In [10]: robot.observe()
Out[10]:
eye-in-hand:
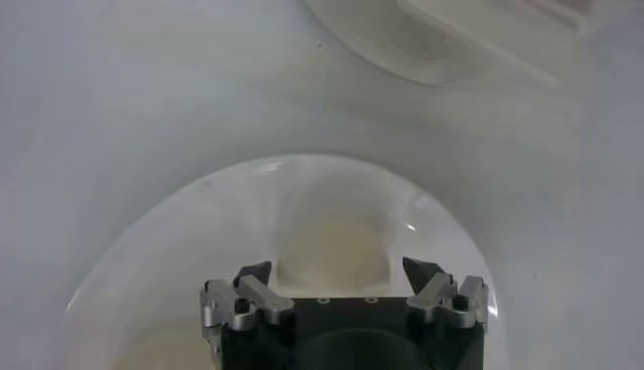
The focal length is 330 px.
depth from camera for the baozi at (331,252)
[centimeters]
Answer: 23.9
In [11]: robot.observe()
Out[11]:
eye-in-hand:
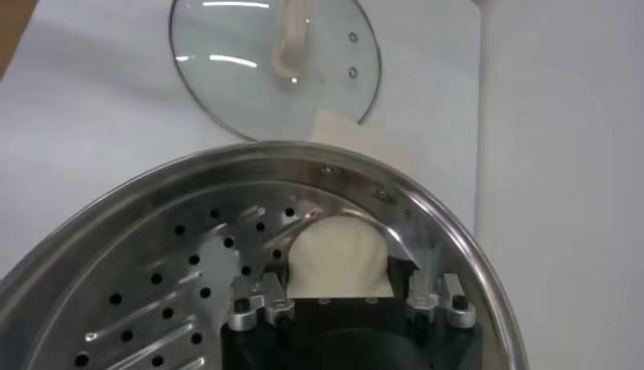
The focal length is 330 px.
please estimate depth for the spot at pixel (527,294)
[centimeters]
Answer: 41.8
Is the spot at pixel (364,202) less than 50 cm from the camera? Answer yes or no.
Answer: Yes.
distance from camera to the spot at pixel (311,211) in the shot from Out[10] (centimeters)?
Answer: 22.9
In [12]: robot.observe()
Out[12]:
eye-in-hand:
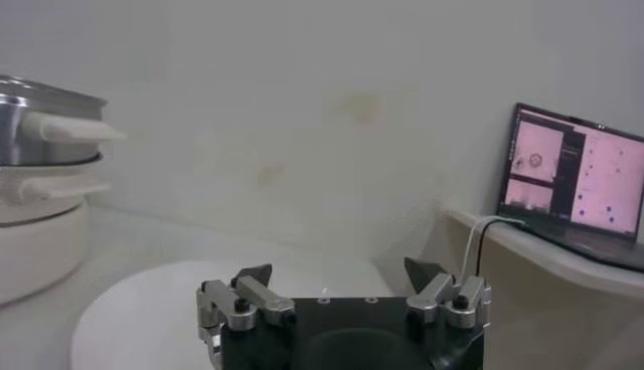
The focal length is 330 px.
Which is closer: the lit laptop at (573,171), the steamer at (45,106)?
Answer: steamer
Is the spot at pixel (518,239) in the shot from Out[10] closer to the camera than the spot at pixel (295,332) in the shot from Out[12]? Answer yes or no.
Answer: No.
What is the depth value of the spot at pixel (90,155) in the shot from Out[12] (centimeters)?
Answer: 40.1
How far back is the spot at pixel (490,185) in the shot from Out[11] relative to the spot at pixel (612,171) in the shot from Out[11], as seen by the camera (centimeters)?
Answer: 14.4
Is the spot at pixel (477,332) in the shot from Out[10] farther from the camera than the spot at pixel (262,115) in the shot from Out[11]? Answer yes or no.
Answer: No.
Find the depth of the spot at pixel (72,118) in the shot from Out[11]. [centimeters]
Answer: 35.1
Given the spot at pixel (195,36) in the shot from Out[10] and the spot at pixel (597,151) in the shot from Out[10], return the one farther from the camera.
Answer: spot at pixel (597,151) in the shot from Out[10]
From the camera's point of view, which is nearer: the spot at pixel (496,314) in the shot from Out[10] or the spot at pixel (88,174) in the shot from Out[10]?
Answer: spot at pixel (88,174) in the shot from Out[10]
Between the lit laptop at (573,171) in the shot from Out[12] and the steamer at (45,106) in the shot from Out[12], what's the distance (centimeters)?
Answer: 93.8
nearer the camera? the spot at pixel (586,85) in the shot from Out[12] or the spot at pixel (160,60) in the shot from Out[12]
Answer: spot at pixel (160,60) in the shot from Out[12]
